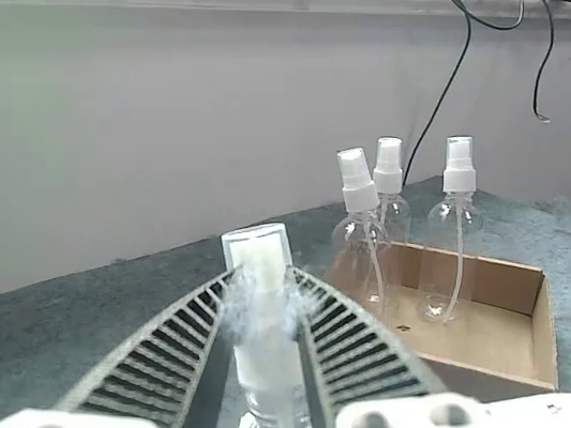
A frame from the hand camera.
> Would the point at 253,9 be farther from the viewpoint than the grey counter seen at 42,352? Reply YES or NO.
YES.
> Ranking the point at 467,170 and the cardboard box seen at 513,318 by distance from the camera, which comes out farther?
cardboard box seen at 513,318
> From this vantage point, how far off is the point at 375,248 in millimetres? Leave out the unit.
341
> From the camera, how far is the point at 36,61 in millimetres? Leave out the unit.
378
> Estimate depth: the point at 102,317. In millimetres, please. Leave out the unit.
403
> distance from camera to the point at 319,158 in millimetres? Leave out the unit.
601
